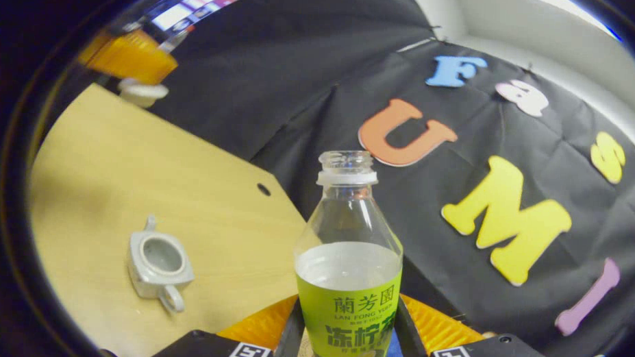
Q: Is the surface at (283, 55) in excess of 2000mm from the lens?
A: No.
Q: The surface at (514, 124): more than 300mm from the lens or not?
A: Yes.
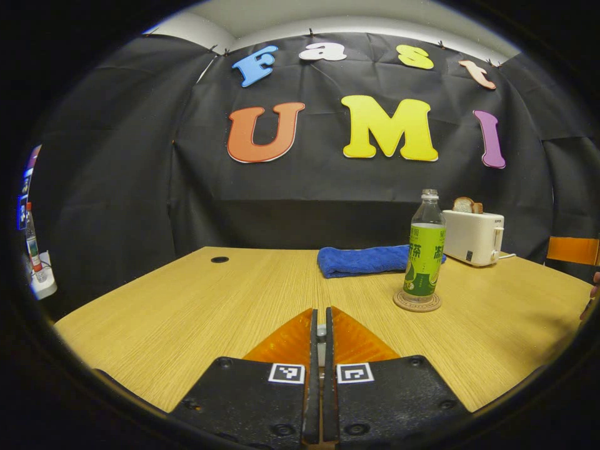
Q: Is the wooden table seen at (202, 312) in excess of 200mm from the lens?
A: Yes.
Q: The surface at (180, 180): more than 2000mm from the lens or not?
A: No.
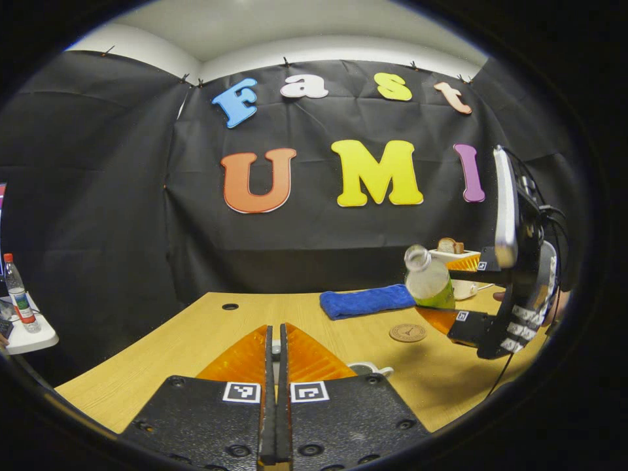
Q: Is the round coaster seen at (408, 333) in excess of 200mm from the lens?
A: Yes.
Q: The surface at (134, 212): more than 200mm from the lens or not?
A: Yes.
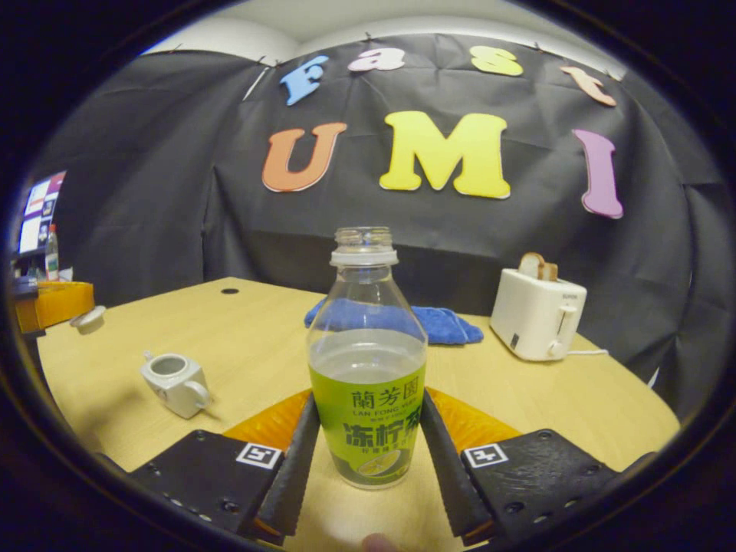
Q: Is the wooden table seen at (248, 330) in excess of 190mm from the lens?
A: Yes.
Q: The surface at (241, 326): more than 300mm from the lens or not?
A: Yes.
